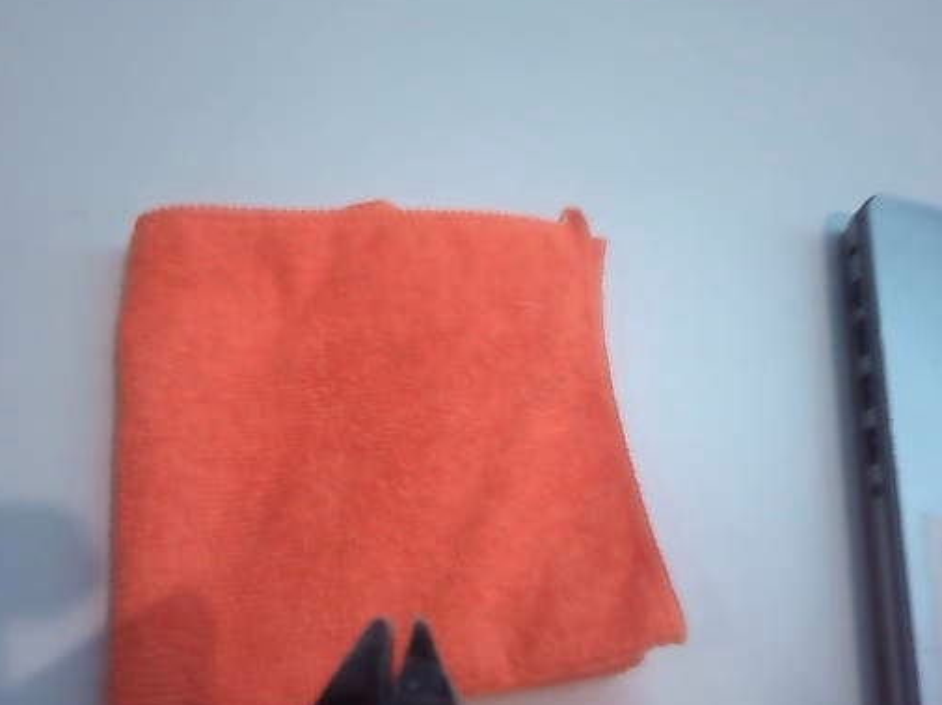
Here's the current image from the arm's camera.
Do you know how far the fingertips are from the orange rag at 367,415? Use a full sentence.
The Euclidean distance from the gripper fingertips to the orange rag at 367,415 is 6 in.

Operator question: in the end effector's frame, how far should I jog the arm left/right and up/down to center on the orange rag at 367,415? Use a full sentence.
The sideways and vertical offset from the gripper's axis to the orange rag at 367,415 is 1 in to the left and 3 in down.

